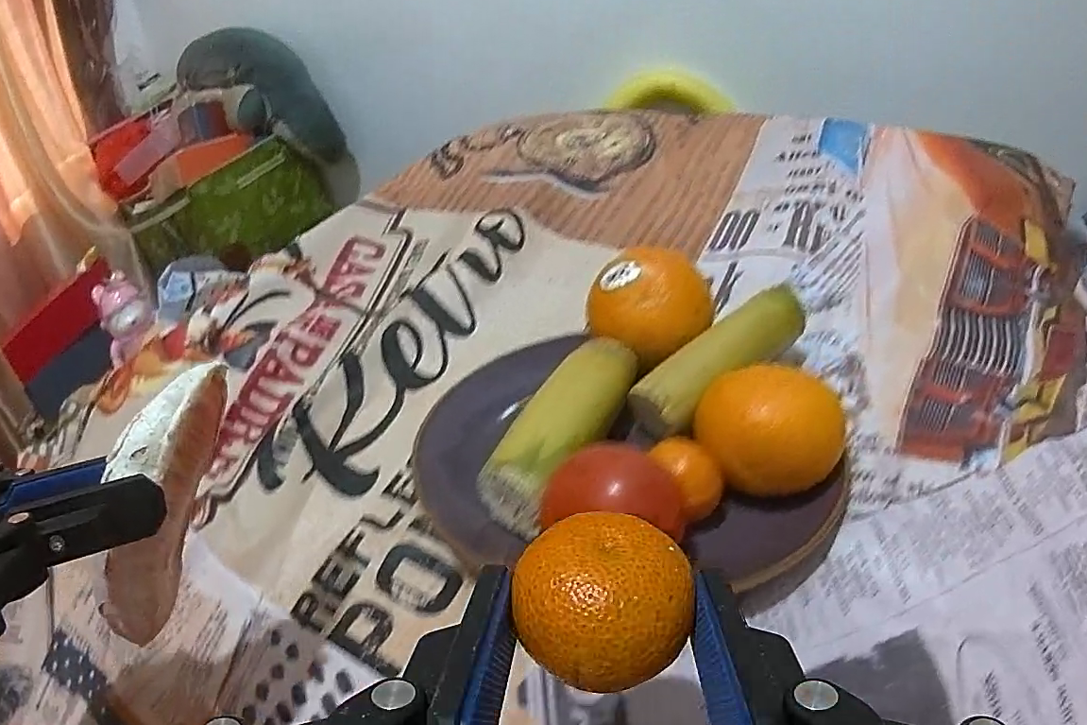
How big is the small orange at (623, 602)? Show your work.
Physical size ≈ 3.5 cm
Opposite edges: (512, 602), (693, 602)
Apparent size = 693 - 512 = 181 px
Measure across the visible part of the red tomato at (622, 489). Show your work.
Physical size ≈ 4.5 cm
Opposite edges: (548, 482), (681, 495)
Apparent size = sqrt((681 - 548)^2 + (495 - 482)^2) = 134 px
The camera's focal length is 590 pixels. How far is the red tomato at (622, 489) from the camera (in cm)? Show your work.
Distance from the camera = focal length * physical size / apparent size = 590 * 4.5 / 134 = 19.8 cm
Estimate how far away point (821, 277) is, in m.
0.349
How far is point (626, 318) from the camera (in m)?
0.287
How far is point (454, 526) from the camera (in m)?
0.222
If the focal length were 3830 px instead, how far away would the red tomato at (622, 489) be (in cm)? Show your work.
Distance from the camera = focal length * physical size / apparent size = 3830 * 4.5 / 134 = 128.6 cm
